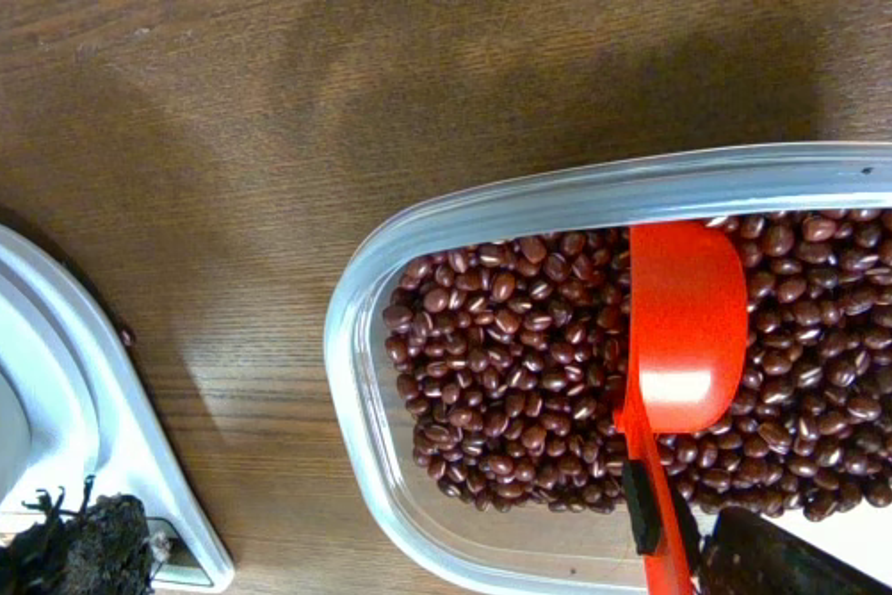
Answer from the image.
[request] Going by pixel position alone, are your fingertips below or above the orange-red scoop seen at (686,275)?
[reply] below
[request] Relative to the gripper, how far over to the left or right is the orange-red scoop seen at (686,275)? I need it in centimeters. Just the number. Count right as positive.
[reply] 5.7
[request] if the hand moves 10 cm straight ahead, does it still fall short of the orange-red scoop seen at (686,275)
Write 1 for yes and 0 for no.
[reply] 0
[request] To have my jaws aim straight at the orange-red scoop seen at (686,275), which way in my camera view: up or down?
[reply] up
